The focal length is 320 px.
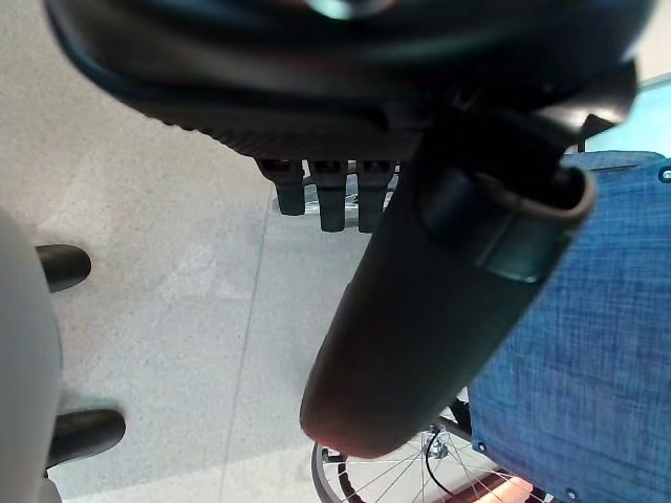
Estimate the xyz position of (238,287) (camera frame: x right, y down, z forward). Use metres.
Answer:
(-0.228, 0.050, 0.645)

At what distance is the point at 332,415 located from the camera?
0.279 feet

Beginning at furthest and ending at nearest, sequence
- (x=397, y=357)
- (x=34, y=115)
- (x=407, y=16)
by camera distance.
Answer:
(x=34, y=115)
(x=397, y=357)
(x=407, y=16)

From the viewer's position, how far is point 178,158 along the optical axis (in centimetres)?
54.6

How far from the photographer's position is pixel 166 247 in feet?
1.945

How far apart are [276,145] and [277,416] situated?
800 millimetres

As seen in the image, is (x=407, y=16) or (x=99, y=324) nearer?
(x=407, y=16)

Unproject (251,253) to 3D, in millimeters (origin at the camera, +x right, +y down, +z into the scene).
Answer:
(-196, -20, 625)

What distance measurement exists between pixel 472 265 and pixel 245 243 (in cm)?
60.5

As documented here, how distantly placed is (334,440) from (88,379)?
0.696 meters

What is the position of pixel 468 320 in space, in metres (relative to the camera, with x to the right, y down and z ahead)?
(0.024, 0.011, 0.064)

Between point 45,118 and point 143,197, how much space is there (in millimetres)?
181

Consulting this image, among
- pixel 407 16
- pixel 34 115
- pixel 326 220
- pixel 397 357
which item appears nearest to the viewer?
pixel 407 16

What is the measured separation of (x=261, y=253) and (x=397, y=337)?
0.591 meters

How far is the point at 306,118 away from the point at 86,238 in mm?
682

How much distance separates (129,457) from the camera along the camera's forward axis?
608 millimetres

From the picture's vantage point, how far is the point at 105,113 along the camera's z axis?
0.510m

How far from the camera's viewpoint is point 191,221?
58.6 cm

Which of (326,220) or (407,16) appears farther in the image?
(326,220)

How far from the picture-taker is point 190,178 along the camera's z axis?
560 millimetres

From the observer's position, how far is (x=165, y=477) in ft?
2.148

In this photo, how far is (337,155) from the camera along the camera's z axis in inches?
3.92

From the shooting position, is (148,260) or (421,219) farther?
(148,260)
